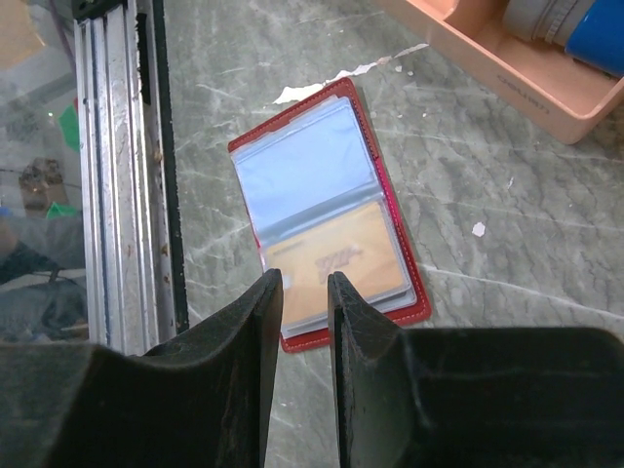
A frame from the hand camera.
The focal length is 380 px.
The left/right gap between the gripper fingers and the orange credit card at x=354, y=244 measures 2.4 cm to the right.
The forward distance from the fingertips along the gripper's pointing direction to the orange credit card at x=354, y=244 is 6.2 cm.
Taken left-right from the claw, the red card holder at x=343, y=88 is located 1.8 cm to the right.
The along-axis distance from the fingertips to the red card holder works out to 14.6 cm.
